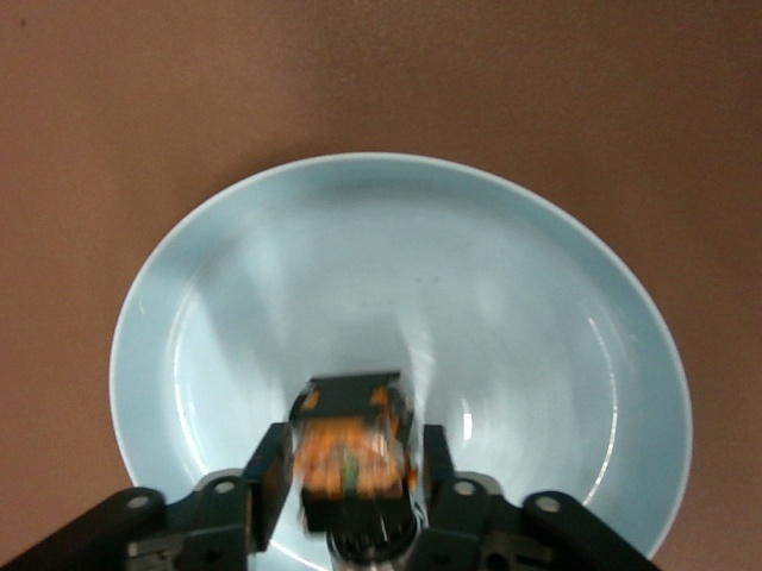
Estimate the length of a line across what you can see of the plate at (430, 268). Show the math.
Actual size ≈ 16.7 cm
Opposite edges: (123, 309), (682, 371)
Apparent size = √((682 − 123)² + (371 − 309)²) = 562 px
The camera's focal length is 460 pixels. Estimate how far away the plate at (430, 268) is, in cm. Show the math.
Distance = focal length × actual size ÷ apparent size = 460 × 16.7 ÷ 562 = 13.7 cm
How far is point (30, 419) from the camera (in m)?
0.195
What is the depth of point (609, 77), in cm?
12.5
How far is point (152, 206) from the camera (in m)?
0.157
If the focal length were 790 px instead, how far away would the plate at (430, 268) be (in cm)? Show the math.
Distance = focal length × actual size ÷ apparent size = 790 × 16.7 ÷ 562 = 23.5 cm
